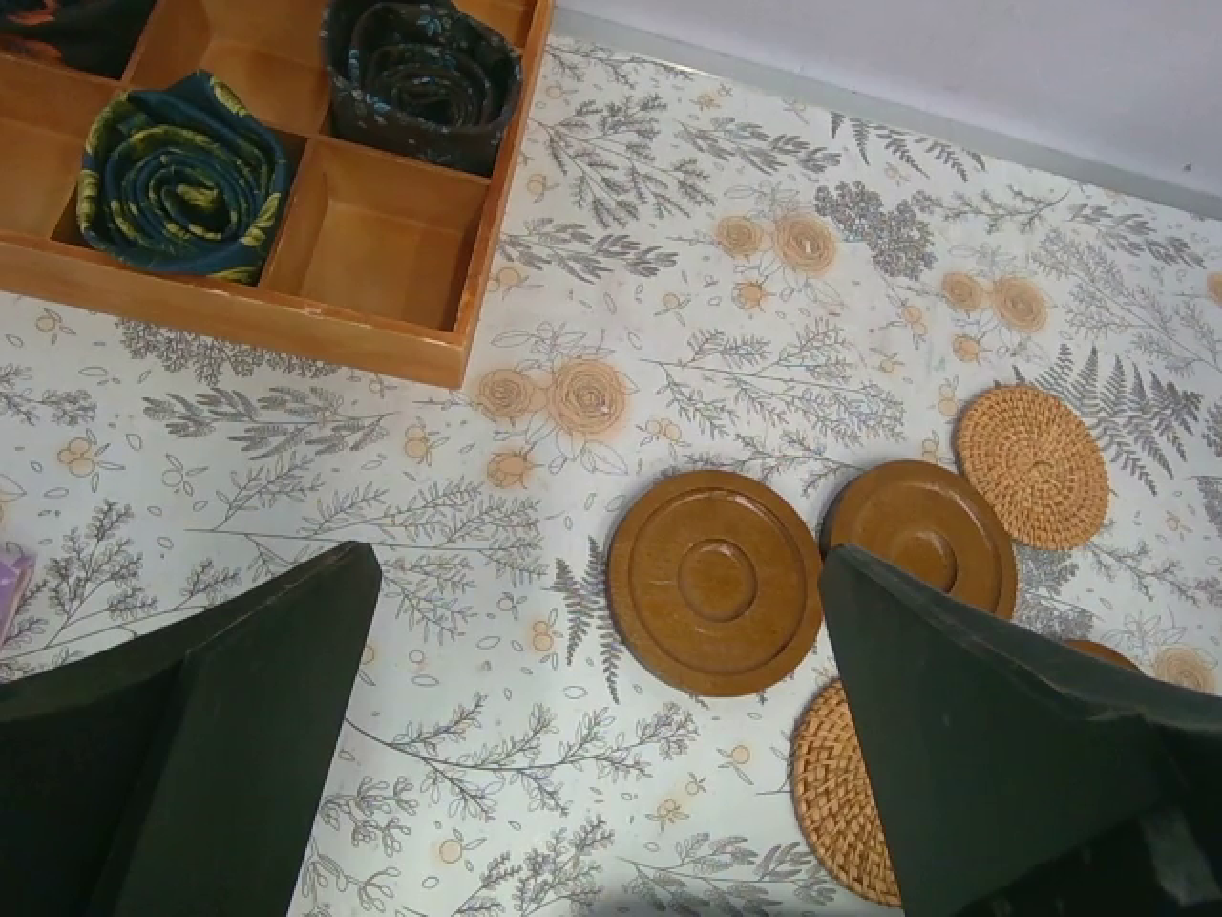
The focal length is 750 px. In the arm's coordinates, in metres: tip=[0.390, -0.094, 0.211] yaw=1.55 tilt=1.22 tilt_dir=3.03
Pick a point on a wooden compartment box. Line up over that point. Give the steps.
Wooden compartment box: at (363, 247)
Going straight down, the gripper lands at: (497, 651)
Error right in the image ≈ -0.078 m
Error up in the image ≈ 0.197 m
Image right, in the arm's axes = (cos(yaw), sin(yaw)) = (cos(1.55), sin(1.55)) = (0.021, 1.000)
Image up, in the arm's axes = (-sin(yaw), cos(yaw)) = (-1.000, 0.021)
Move = error right × image right + error up × image up = -0.078 × (0.021, 1.000) + 0.197 × (-1.000, 0.021) = (-0.199, -0.074) m
Goal = tip + move = (0.390, -0.094) + (-0.199, -0.074) = (0.191, -0.168) m
Length of the move = √((-0.199)² + (-0.074)²) = 0.212 m
Lined up before moving (within 0.02 m)? 0.212 ≥ 0.02, so no
